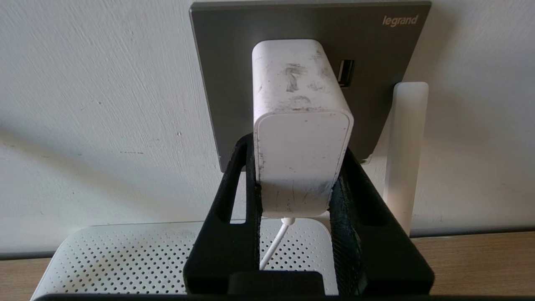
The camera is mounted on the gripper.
> More than 63 millimetres wide: is that true of the white adapter at pixel (303, 117)? Reply YES or NO.
NO
> What's the biggest dimension of the white adapter at pixel (303, 117)? A rough figure will do. Spell it out.
seventy-four millimetres
> How far does the grey socket plate at pixel (231, 24) sit from the white adapter at pixel (303, 117)? A rough figure will do. Spell it out.
fifty millimetres
> Estimate the distance from the camera to the white adapter at pixel (303, 117). A rough figure will do. Spell it out.
eighty-three millimetres
